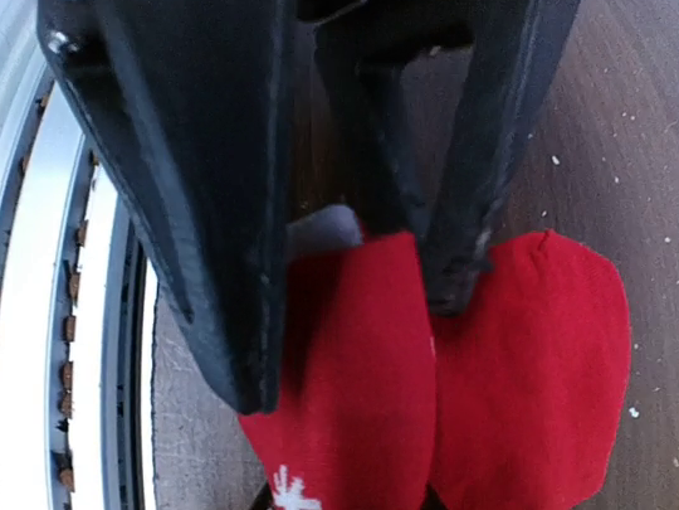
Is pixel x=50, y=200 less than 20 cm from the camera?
Yes
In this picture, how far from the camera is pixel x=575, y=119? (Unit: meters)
0.155 m
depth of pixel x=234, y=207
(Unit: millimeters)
44 mm
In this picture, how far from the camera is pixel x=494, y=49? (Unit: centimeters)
6.5 cm
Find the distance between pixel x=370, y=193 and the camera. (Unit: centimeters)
10.2 cm
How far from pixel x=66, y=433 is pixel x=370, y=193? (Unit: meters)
0.110 m
